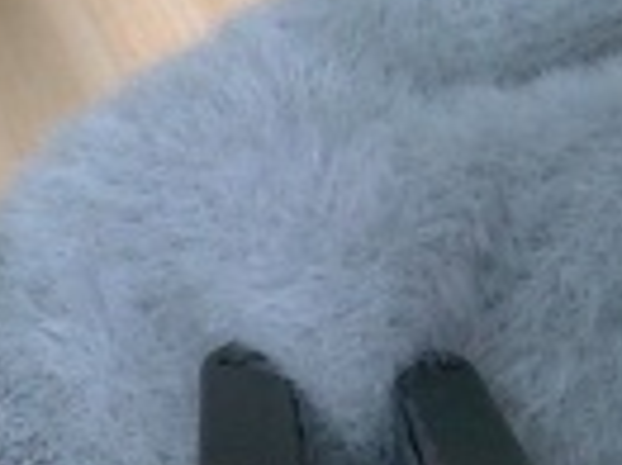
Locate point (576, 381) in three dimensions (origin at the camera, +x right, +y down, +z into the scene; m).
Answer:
(0.022, 0.013, 0.088)

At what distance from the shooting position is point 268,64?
10.7 cm

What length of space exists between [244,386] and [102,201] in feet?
0.083

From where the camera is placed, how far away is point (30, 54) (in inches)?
8.40

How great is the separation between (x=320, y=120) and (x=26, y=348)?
3.5 cm

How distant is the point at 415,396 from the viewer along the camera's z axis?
84 mm

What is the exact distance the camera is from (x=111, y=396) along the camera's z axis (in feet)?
0.303

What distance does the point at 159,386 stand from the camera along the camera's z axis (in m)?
0.092

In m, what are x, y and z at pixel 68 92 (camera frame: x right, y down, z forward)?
(-0.049, -0.028, 0.209)

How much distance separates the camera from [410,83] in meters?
0.102

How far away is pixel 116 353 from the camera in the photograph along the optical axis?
0.306 feet

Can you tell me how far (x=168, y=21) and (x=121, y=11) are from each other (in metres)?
0.010

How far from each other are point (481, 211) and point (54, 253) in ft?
0.131

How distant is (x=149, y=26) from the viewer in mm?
215

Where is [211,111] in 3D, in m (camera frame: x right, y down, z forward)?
(-0.010, -0.012, 0.103)

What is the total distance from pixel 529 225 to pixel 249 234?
0.081 feet

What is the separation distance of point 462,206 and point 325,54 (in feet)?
0.077

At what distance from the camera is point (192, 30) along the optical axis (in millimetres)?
214
